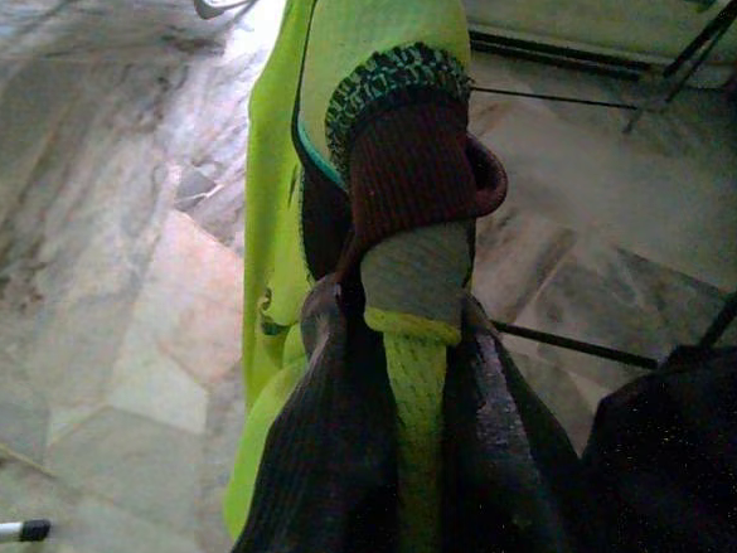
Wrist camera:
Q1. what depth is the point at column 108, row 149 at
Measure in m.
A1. About 1.019 m

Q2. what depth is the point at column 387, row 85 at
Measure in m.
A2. About 0.068 m

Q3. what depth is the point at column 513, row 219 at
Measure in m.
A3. About 0.973 m

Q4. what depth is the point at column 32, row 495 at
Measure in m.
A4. About 0.678 m

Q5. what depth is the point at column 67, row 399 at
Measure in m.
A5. About 0.751 m

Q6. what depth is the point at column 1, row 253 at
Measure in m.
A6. About 0.877 m

